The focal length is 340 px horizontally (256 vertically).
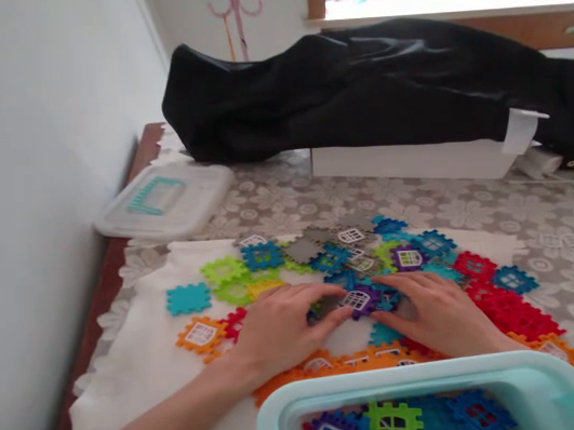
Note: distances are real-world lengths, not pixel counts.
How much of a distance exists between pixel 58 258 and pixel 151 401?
301 mm

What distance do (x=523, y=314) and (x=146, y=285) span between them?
1.559 feet

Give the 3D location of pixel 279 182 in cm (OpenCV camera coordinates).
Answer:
(-1.2, -7.7, 66.9)

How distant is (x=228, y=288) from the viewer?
0.431 m

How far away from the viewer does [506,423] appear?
255 mm

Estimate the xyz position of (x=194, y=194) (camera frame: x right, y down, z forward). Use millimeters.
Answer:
(-162, -45, 643)

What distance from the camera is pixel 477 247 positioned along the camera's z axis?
1.517 ft

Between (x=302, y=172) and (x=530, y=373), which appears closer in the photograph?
(x=530, y=373)

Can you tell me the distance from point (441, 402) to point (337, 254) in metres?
0.257

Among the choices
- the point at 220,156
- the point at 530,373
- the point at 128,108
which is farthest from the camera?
the point at 128,108

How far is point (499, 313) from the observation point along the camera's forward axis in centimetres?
36.8

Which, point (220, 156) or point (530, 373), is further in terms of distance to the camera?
point (220, 156)

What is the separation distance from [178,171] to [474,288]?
581 millimetres

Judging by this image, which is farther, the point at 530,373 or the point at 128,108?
the point at 128,108

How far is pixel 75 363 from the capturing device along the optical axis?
0.378 metres

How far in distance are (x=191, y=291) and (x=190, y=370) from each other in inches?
5.00

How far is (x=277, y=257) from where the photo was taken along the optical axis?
0.470 meters

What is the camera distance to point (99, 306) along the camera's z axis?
446 millimetres

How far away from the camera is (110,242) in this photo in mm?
572

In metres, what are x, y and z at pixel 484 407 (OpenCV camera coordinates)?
(0.188, 0.240, 0.271)

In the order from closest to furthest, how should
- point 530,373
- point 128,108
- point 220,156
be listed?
1. point 530,373
2. point 220,156
3. point 128,108

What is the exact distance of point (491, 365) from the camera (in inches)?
8.57

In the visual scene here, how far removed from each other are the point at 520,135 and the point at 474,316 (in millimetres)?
381
